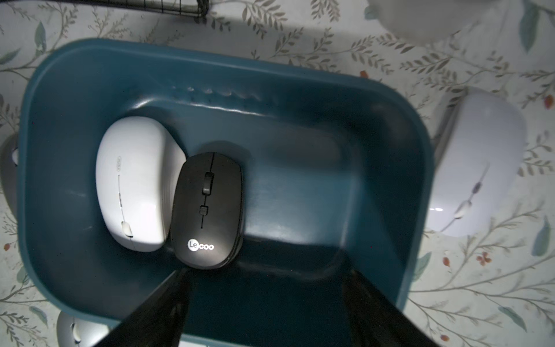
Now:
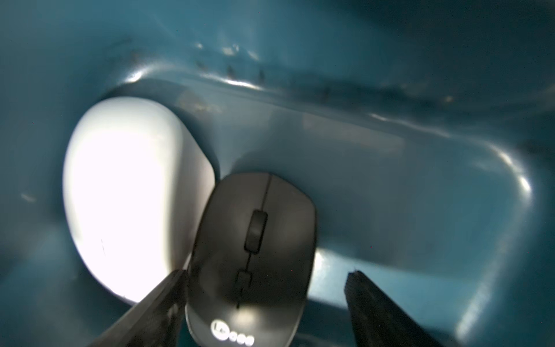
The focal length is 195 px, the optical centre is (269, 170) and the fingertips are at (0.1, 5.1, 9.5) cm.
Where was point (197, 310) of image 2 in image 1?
[178, 238]
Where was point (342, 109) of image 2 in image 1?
[256, 114]
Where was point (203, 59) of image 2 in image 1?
[177, 94]
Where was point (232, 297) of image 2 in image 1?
[198, 222]
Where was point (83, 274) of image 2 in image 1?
[104, 232]
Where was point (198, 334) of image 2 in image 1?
[181, 255]
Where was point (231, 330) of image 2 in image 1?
[200, 243]
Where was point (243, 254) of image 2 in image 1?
[202, 197]
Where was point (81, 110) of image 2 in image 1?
[107, 125]
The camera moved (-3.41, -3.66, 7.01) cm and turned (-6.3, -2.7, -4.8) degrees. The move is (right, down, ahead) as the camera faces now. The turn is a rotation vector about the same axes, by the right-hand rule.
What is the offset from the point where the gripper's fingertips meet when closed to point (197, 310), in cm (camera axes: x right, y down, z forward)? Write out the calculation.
Same point in image 1: (178, 238)
Lens distortion: small
With the camera's turn undone = (178, 238) rotated by (6.3, 2.7, 4.8) degrees = (187, 207)
Parallax in y = 207 - 310 = -103 px
Pixels from centre = 207 - 170 = 37 px
Depth = (focal length * move down - pixels from centre * move ahead) / parallax = (195 * (-3.66) - 37 * 7.01) / (-103) = (-713.7 - 259.37) / (-103) = -973.07 / (-103) = 9.4 cm
Right of the camera: about -3.5 cm
Down from the camera: about 6.4 cm
Offset = (right, down, depth) - fingertips = (-3.5, 6.4, 9.4) - (0.1, 5.1, 9.5) = (-3.6, 1.3, -0.1) cm
Between the fingers? maybe
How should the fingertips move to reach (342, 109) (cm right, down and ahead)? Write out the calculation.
Same point in image 1: (256, 114)
Lens distortion: small
With the camera's turn undone = (256, 114) rotated by (6.3, 2.7, 4.8) degrees = (271, 90)
Parallax in x = 271 - 342 = -71 px
Pixels from centre = 271 - 269 = 2 px
Depth = (focal length * move right - pixels from centre * move ahead) / parallax = (195 * (-3.41) - 2 * 7.01) / (-71) = (-664.95 - 14.02) / (-71) = -678.97 / (-71) = 9.6 cm
Right of the camera: about 3.6 cm
Down from the camera: about -2.8 cm
Offset = (right, down, depth) - fingertips = (3.6, -2.8, 9.6) - (0.1, 5.1, 9.5) = (3.5, -7.9, 0.1) cm
Between the fingers? no
